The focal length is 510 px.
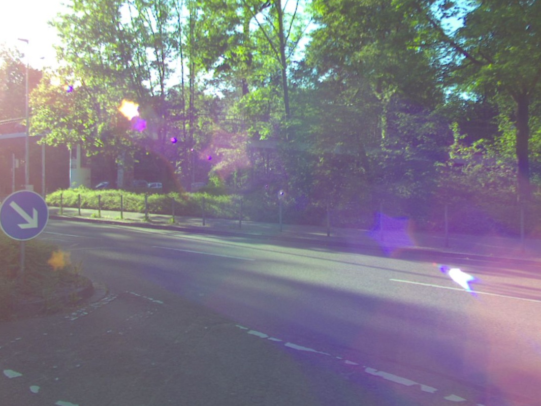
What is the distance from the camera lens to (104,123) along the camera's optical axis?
24250 mm

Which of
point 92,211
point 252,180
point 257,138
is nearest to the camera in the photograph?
point 92,211

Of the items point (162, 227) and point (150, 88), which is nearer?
point (162, 227)

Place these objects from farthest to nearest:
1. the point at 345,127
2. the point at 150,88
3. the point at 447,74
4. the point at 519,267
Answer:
the point at 150,88, the point at 345,127, the point at 447,74, the point at 519,267

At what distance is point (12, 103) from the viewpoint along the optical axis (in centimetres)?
6234

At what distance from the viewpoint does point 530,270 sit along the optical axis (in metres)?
9.05

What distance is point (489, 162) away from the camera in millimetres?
19884

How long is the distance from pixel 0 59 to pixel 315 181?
72919 millimetres

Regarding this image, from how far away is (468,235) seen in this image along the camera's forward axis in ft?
45.6

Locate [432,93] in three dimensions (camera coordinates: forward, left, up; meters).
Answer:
(32.34, -10.23, 6.78)

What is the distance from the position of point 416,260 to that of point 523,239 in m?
4.31

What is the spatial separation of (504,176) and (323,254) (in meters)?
9.87

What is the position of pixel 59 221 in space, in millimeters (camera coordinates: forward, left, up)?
(20880, 8842, -760)

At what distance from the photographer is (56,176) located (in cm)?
5749

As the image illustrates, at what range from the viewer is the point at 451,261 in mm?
9935

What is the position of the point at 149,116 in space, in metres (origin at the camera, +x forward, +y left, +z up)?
(22.72, 5.55, 3.84)

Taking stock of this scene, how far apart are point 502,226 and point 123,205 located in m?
16.8

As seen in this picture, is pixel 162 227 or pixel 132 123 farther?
pixel 132 123

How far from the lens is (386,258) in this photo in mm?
10415

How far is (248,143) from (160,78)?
19.4 ft

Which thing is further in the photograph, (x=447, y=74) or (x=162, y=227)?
(x=162, y=227)

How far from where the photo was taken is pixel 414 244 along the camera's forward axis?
477 inches

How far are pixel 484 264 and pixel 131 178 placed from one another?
32.1m
